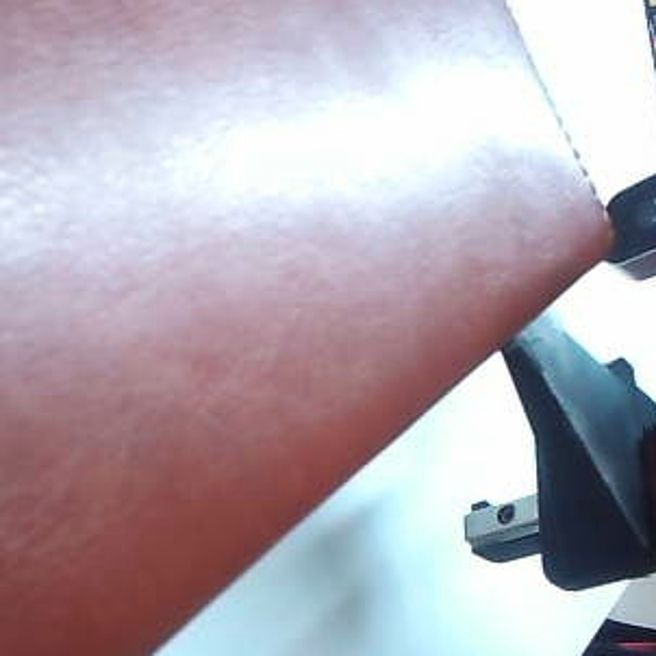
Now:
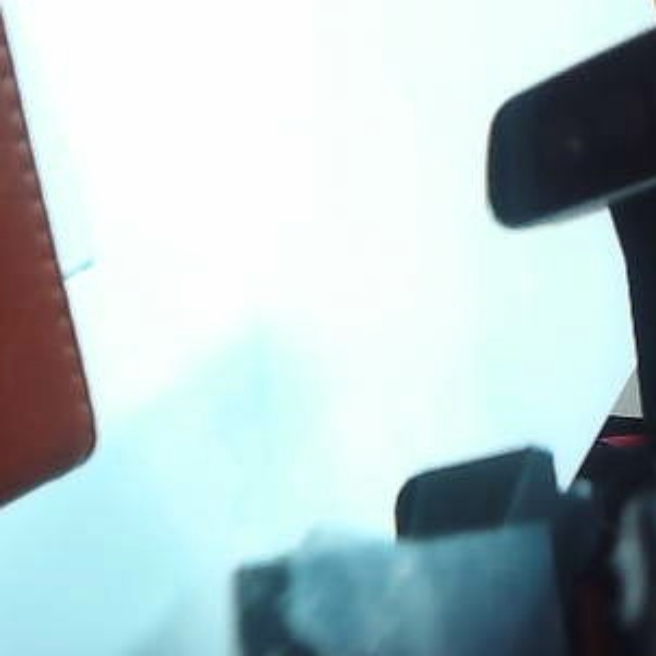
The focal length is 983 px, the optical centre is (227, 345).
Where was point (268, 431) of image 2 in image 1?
[425, 448]
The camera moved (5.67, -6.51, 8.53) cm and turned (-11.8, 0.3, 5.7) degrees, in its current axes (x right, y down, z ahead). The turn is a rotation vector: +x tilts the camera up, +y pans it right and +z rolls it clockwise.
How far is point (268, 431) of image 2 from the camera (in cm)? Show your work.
Same point in image 1: (425, 448)
Lens distortion: small
Corrected for the turn = (425, 448) rotated by (11.8, -0.3, -5.7) degrees = (419, 225)
Disparity in y = 225 − 431 = -206 px
Pixels from centre = 225 − 345 = -120 px
Depth = (focal length × move down − pixels from centre × move ahead) / disparity = (983 × (-6.51) − (-120) × 8.53) / (-206) = (-6399.33 − (-1023.6)) / (-206) = -5375.73 / (-206) = 26.1 cm
